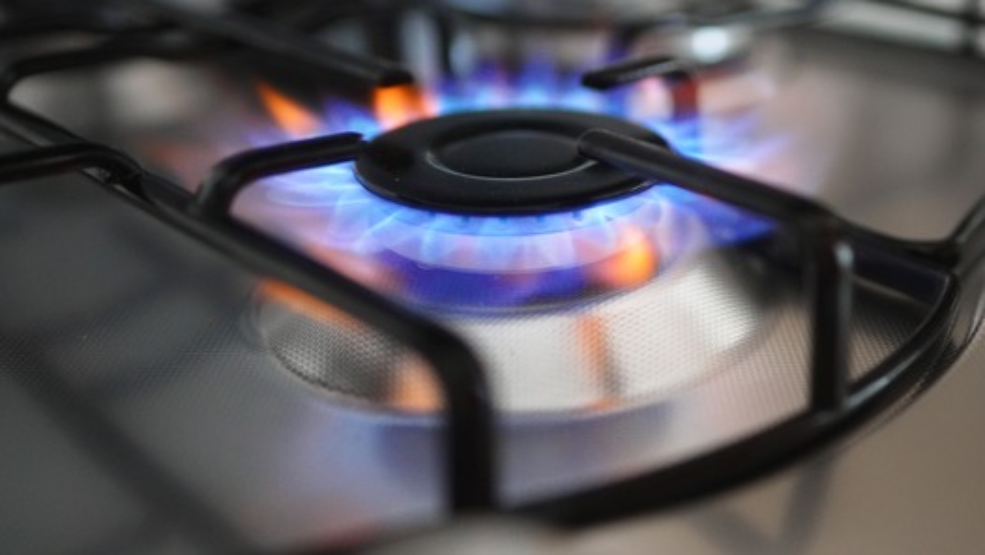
the gas burner cap near (499, 164) measured length (meters)	0.078
viewer distance to the gas burner cap near (499, 164) (meters)	0.467
